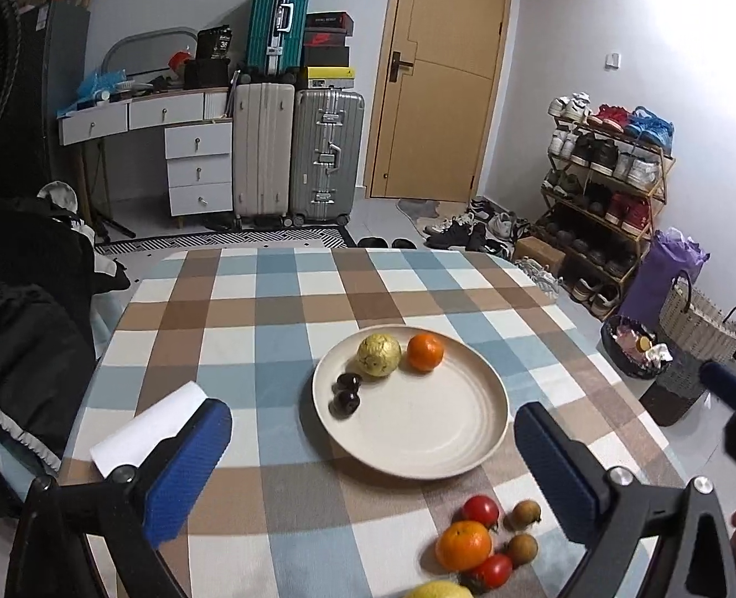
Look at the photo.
Taking depth into account, what's the distance between the point at 295,102 and the point at 276,166? Report lengths in millimetres. Format: JSON
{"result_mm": 420}
is there a white paper roll here
Format: JSON
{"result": true}
Range to the cream plate at pixel 426,431? Report lengths in millimetres. Format: JSON
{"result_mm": 373}
